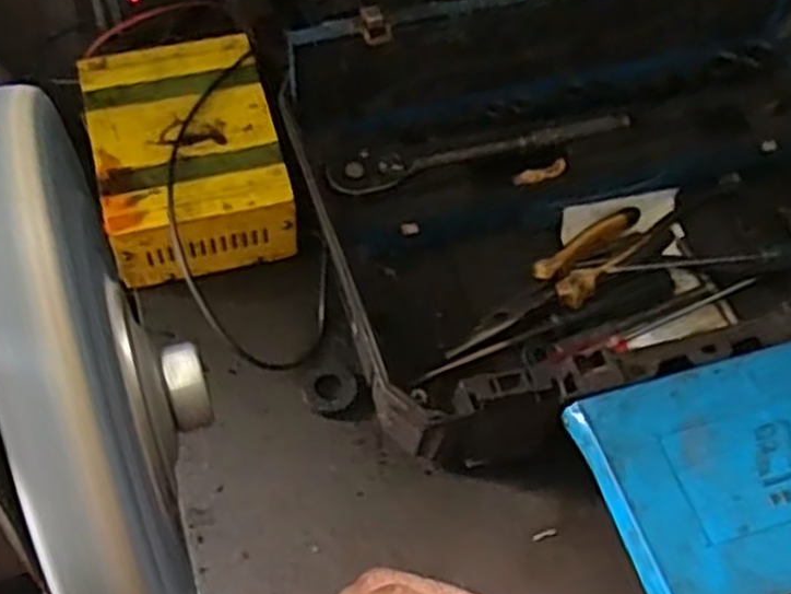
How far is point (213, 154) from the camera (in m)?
0.65
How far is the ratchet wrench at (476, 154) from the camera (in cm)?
67.7
